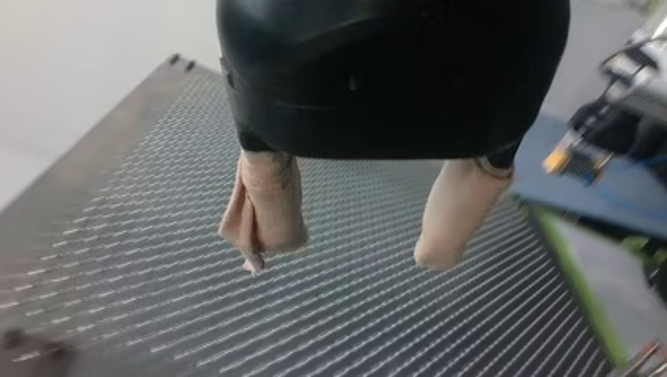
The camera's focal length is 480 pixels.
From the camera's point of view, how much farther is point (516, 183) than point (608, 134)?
My estimate is 537 millimeters.

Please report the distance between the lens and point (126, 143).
It's roughly 621 millimeters from the lens.

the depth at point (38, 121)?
That's 1389 millimeters.

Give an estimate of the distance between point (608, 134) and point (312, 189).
399 millimeters

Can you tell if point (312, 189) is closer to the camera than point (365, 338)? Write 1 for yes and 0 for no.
0

